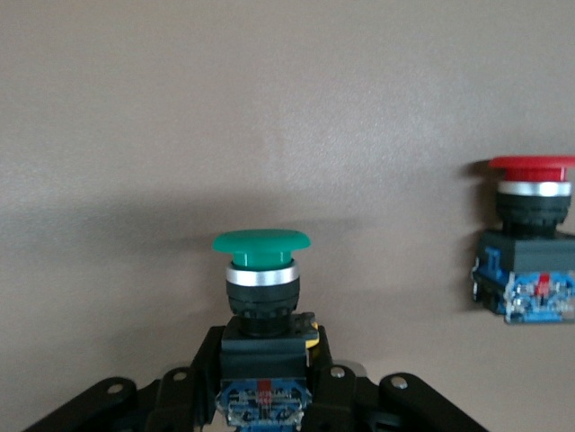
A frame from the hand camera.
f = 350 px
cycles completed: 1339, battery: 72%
Query: Straight-line distance, the green-capped button at pixel column 260, row 265 to the spot at column 372, row 262? Use a full sentence.
Result: In the real scene, the green-capped button at pixel column 260, row 265 and the spot at column 372, row 262 are separated by 0.069 m, point to point.
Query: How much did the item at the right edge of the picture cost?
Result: Can't tell from the photo.
Query: How far are the spot at column 527, row 276 and the spot at column 211, row 197 from each other? Use a full sentence.
Result: A straight line from the spot at column 527, row 276 to the spot at column 211, row 197 would be 0.150 m long.
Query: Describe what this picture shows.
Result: A green mushroom-shaped push button with a circuit board sits between black gripper fingers, and a similar red one is off to the right, against a plain greyish-beige surface.
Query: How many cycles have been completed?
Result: 1339 cycles
Query: Let me know the depth of the green-capped button at pixel column 260, row 265. Use a full sentence.
Result: The camera is separated from the green-capped button at pixel column 260, row 265 by 0.134 m.
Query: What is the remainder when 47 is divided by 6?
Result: The remainder is 5, since 6 times 7 is 42.
